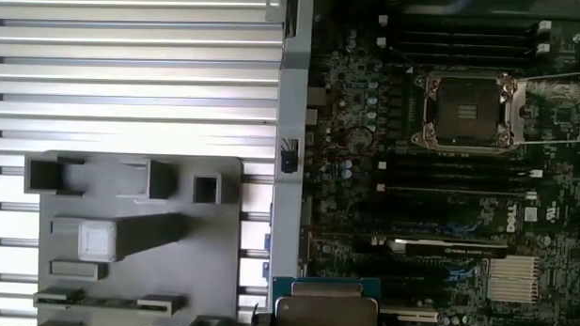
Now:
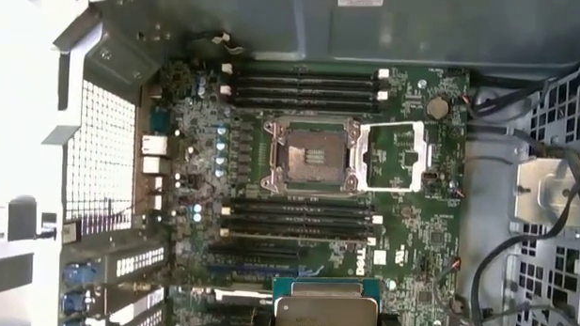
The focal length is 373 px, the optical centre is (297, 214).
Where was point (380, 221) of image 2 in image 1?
[540, 175]
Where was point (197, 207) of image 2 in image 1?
[348, 163]
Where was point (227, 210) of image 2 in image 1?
[384, 165]
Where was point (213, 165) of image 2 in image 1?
[361, 121]
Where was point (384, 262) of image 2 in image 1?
[534, 219]
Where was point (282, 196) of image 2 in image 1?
[432, 153]
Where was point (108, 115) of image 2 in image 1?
hidden
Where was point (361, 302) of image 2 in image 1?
moved
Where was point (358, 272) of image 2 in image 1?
[509, 229]
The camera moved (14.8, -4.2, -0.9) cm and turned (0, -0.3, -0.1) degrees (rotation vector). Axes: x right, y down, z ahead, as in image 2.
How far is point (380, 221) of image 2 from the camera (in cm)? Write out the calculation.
Same point in image 1: (540, 175)
Lens distortion: small
With the camera's turn undone = (540, 175) rotated by (0, 0.3, 0.1) degrees = (543, 175)
Shift in x = 543 - 380 = 163 px
Pixels from centre = 543 - 297 = 246 px
Depth = (focal length * move right - pixels from centre * move ahead) / shift = (373 * 14.8 - 246 * (-0.9)) / 163 = (5520.4 - (-221.4)) / 163 = 5741.8 / 163 = 35.2 cm
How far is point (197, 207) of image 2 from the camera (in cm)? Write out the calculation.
Same point in image 1: (348, 163)
Lens distortion: small
With the camera's turn undone = (348, 163) rotated by (0, 0.3, 0.1) degrees = (350, 163)
Shift in x = 350 - 197 = 153 px
Pixels from centre = 350 - 297 = 53 px
Depth = (focal length * move right - pixels from centre * move ahead) / shift = (373 * 14.8 - 53 * (-0.9)) / 153 = (5520.4 - (-47.7)) / 153 = 5568.1 / 153 = 36.4 cm
